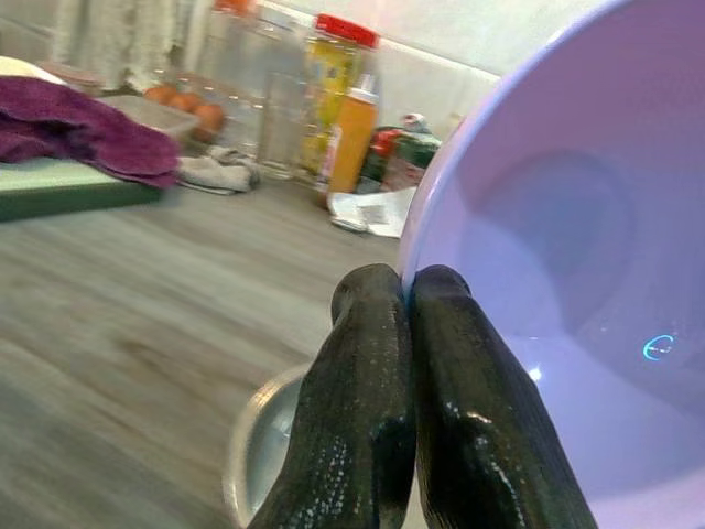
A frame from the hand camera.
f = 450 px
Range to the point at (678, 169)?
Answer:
about 5.1 inches
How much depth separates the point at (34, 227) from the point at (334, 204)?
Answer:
about 9.8 inches
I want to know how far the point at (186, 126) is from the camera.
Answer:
about 25.1 inches
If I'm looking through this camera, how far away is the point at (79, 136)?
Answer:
about 16.7 inches
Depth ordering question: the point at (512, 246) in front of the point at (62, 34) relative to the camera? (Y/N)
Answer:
Y
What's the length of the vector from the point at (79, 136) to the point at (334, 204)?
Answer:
about 11.5 inches
